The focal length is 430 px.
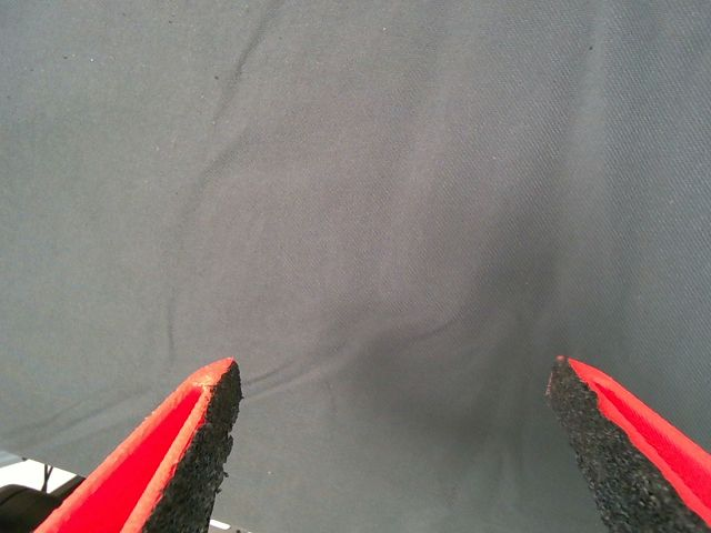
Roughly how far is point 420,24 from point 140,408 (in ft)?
0.65

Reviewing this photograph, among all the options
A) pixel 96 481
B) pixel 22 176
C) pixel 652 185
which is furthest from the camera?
pixel 22 176

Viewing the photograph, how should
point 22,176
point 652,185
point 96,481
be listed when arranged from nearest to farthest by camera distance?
point 96,481 → point 652,185 → point 22,176

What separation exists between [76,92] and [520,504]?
0.25 metres

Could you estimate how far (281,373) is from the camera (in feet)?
0.61

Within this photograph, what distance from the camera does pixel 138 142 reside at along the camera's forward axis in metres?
0.17

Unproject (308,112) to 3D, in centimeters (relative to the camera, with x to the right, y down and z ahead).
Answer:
(-1.9, -6.1, 16.0)

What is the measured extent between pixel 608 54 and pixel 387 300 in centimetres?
11.7

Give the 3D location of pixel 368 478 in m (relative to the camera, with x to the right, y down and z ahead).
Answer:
(0.004, 0.091, 0.191)

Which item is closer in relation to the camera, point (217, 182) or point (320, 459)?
point (217, 182)

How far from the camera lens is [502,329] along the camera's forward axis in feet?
0.56

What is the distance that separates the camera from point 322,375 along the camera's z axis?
0.602 ft

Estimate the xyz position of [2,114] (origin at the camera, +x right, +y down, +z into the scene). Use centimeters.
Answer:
(-14.6, -6.5, 17.3)

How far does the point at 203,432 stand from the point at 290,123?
4.79 inches

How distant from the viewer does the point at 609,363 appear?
16.9cm

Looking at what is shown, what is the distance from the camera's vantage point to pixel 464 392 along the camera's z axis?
0.584ft

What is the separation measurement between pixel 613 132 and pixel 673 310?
72mm

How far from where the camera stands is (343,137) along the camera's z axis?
161 millimetres

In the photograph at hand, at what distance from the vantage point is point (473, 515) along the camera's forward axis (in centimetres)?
19.0

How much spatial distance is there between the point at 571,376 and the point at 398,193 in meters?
0.10

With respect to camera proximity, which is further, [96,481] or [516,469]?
[516,469]

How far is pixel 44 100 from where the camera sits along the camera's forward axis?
170 millimetres
